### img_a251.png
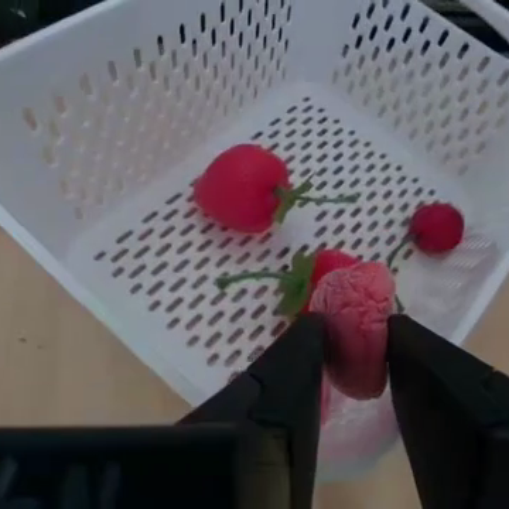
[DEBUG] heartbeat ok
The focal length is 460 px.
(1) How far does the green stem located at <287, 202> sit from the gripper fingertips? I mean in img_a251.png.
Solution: 115 mm
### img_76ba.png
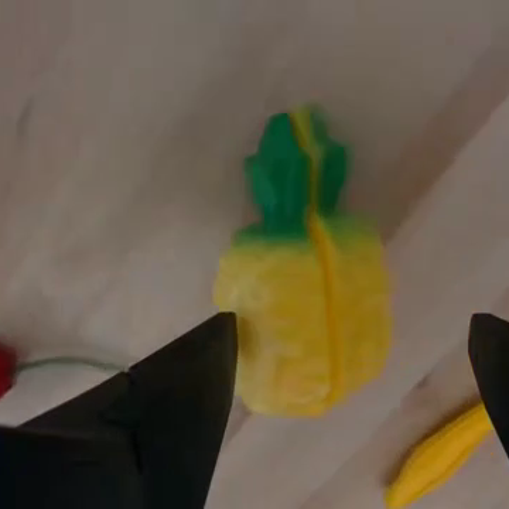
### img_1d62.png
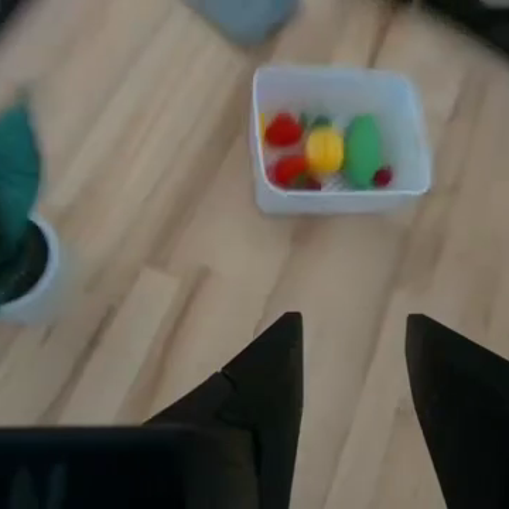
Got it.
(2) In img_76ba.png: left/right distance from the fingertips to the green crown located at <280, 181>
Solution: 18 mm to the left
